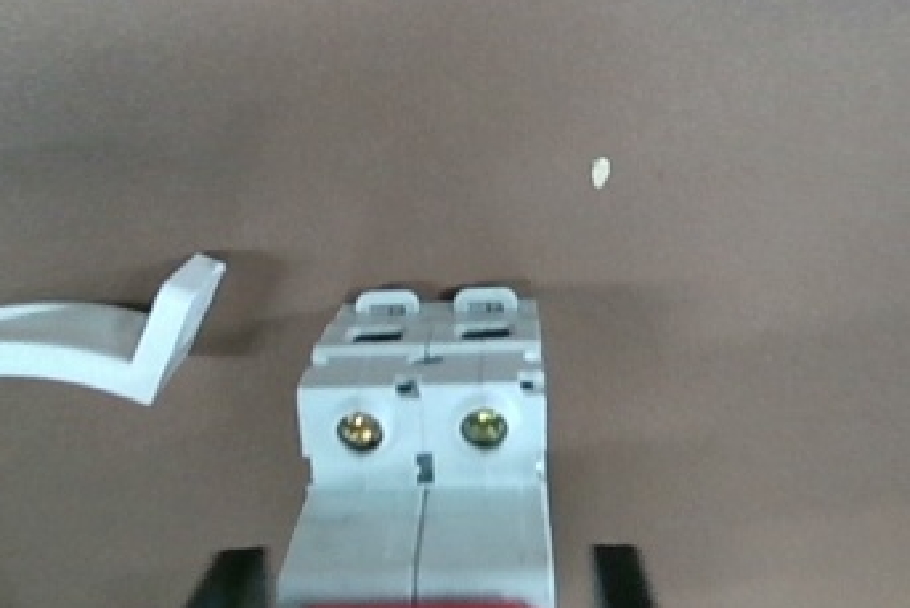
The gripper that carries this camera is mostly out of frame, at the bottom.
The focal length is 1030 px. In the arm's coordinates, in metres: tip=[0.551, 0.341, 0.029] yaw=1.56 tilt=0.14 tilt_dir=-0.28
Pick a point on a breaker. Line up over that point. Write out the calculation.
Breaker: pixel (415, 588)
Spot straight below the gripper: (427, 595)
Offset right in the picture: about 0.002 m
Offset up in the picture: about 0.023 m
Picture right, in the arm's axes = (cos(yaw), sin(yaw)) = (cos(1.56), sin(1.56)) = (0.011, 1.000)
Picture up, in the arm's axes = (-sin(yaw), cos(yaw)) = (-1.000, 0.011)
Move = offset right * picture right + offset up * picture up = 0.002 * (0.011, 1.000) + 0.023 * (-1.000, 0.011) = (-0.023, 0.002) m
Target = tip + move = (0.551, 0.341) + (-0.023, 0.002) = (0.528, 0.343) m
Length of the move = sqrt((-0.023)^2 + 0.002^2) = 0.023 m
Already lined up (within 0.02 m)? 0.023 >= 0.02, so no
